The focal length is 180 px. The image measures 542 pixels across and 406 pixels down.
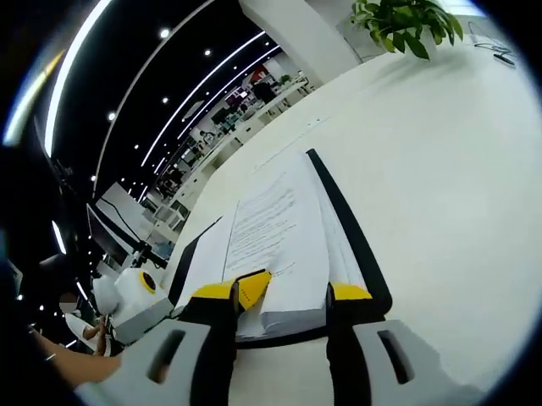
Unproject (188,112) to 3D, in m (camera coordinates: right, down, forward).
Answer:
(-3.076, -3.265, 4.972)

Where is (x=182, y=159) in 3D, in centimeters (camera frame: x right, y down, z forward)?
(-311.8, -158.0, 511.2)

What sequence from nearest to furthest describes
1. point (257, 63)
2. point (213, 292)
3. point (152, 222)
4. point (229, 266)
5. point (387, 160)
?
point (213, 292) → point (387, 160) → point (229, 266) → point (152, 222) → point (257, 63)

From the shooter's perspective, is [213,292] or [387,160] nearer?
[213,292]

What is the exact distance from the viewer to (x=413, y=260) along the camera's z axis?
104 mm

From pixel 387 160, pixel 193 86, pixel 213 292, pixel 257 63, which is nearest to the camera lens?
pixel 213 292

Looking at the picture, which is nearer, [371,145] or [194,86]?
[371,145]

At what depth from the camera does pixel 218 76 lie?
4.787m

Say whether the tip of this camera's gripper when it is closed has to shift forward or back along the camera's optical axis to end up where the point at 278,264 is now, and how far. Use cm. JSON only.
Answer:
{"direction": "forward", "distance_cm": 5.9}

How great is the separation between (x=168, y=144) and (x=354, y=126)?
6307mm

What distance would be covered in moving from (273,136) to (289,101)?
4.374 metres

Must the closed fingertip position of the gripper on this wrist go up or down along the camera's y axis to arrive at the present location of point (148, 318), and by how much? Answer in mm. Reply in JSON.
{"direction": "down", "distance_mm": 38}

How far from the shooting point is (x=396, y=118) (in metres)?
0.219

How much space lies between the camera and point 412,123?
0.618ft

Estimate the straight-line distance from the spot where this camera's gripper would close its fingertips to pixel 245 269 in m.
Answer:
0.112

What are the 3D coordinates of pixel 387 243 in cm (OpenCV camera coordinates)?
(9.4, 3.1, 13.1)

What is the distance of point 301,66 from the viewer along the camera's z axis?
2.125 metres

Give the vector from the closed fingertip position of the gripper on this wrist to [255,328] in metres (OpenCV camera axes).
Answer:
(-0.026, 0.058, 0.022)

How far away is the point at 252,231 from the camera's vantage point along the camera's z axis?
276 millimetres

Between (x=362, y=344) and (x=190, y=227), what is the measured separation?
681 millimetres

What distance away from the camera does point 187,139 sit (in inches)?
199.52

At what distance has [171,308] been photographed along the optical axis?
160mm

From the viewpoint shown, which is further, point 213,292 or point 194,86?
point 194,86

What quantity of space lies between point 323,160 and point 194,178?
2719 millimetres

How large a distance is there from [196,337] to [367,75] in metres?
0.799

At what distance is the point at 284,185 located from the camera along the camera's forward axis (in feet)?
0.995

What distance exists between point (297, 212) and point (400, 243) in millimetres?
134
